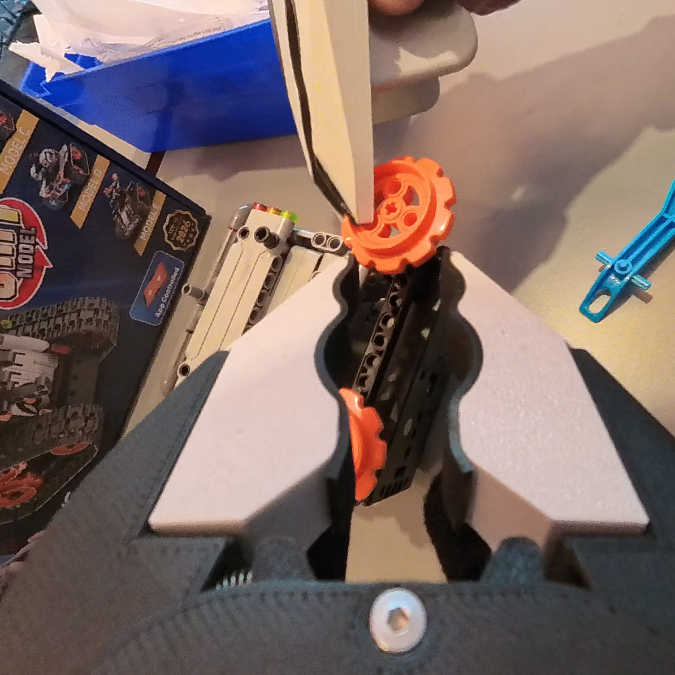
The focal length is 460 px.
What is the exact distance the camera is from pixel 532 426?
74 mm

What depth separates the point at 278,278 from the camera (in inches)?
8.02

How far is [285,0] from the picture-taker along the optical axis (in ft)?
0.488

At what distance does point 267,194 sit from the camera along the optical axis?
0.354 meters

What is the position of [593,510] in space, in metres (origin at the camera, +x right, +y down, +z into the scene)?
(0.036, 0.024, 0.061)

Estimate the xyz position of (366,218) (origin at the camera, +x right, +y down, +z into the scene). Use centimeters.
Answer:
(1.0, -3.9, 14.2)

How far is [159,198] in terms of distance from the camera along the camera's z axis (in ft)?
1.124

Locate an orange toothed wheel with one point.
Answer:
(364,444)

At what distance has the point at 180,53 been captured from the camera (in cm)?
27.9

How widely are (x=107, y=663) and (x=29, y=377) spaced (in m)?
0.300

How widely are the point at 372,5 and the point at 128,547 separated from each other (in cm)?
14.5

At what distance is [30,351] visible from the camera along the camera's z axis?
0.304 metres

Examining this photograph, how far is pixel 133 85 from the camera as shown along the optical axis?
13.06 inches
